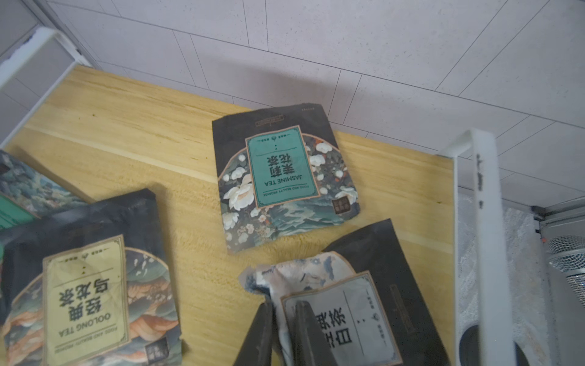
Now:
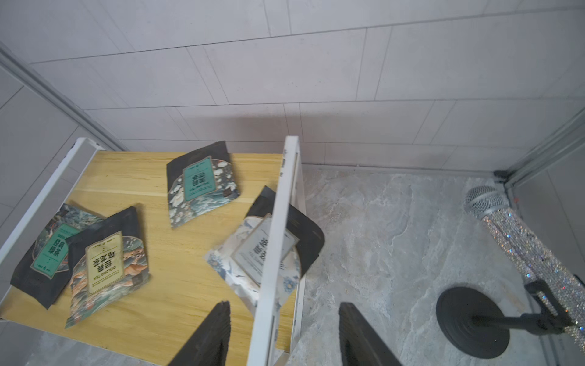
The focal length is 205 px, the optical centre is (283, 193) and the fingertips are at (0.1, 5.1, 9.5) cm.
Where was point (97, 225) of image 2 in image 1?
[73, 212]
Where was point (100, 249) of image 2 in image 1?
[77, 268]
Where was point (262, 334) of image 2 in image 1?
out of view
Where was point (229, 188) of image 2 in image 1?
[345, 199]
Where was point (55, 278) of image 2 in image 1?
out of view
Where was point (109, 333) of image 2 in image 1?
out of view
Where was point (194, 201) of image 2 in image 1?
[279, 209]
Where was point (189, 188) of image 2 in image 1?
[263, 179]
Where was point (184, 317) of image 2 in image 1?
out of view
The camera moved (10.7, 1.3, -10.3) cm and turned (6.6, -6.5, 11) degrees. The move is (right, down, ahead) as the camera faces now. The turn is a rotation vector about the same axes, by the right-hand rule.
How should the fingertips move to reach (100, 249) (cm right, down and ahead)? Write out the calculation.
In image 1: (77, 268)
Lens distortion: small
Corrected for the turn = (77, 268) rotated by (-6.6, 6.5, -11) degrees = (128, 322)
Parallax in y = 322 - 249 = 73 px
Pixels from centre = 322 - 193 = 129 px
Depth = (focal length · move down - pixels from centre · move ahead) / parallax = (205 · 1.3 - 129 · (-10.3)) / 73 = (266.5 - (-1328.7)) / 73 = 1595.2 / 73 = 21.9 cm
Right of the camera ≈ -19.6 cm
Down from the camera ≈ 5.5 cm
Offset = (right, down, depth) - fingertips = (-19.6, 5.5, 21.9) - (0.1, 5.1, 9.5) = (-19.7, 0.4, 12.4) cm
Between the fingers? no
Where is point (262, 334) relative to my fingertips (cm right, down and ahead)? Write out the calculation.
In image 1: out of view, so can't triangulate
Depth ≈ 13.8 cm
Right of the camera ≈ -1.4 cm
Down from the camera ≈ 8.8 cm
Offset = (right, down, depth) - fingertips = (-1.4, 8.8, 13.8) - (0.1, 5.1, 9.5) = (-1.5, 3.7, 4.3) cm
Between the fingers? no
